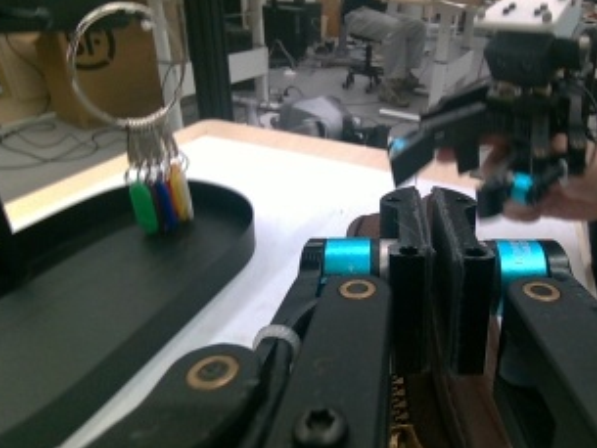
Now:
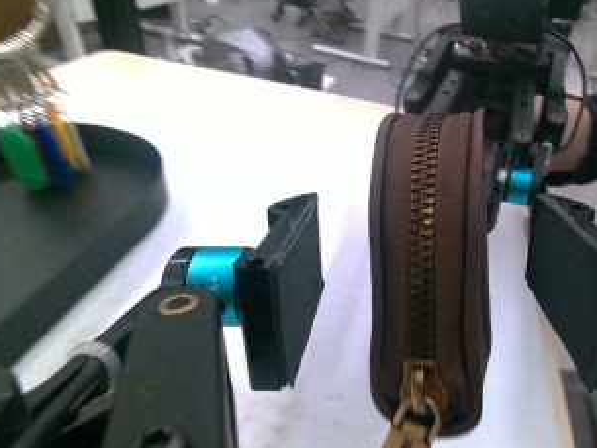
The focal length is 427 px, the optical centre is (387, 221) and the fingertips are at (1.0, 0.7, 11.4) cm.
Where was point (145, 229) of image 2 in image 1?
[238, 269]
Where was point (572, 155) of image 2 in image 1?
out of view
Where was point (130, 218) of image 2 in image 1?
[226, 258]
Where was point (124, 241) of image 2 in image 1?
[221, 278]
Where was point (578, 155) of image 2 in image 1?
out of view
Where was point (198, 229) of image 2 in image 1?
[279, 270]
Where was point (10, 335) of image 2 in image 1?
[129, 354]
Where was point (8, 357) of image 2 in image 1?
[127, 372]
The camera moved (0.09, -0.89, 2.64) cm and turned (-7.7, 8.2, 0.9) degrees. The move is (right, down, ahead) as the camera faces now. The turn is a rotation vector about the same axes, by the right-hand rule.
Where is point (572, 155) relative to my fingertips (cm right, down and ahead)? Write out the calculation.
In image 1: out of view, so can't triangulate
Estimated depth ~ 32.1 cm
Right of the camera = (x - centre x) * depth / focal length = (572 - 387) * 32.1 / 427 = 13.9 cm
Down from the camera = (y - centre y) * depth / focal length = (155 - 221) * 32.1 / 427 = -5.0 cm
Offset = (right, down, depth) - fingertips = (13.9, -5.0, 32.1) - (1.0, 0.7, 11.4) = (12.9, -5.7, 20.7) cm
Would the fingertips close on that exact spot? no
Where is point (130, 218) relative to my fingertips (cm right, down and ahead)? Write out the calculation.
In image 1: (226, 258)
Lens distortion: small, but the point shifts too little to triangulate reliably
Estimated depth ~ 27.4 cm
Right of the camera ~ -16.7 cm
Down from the camera ~ -0.2 cm
Offset = (right, down, depth) - fingertips = (-16.7, -0.2, 27.4) - (1.0, 0.7, 11.4) = (-17.7, -0.9, 16.0) cm
Would the fingertips close on that exact spot? no
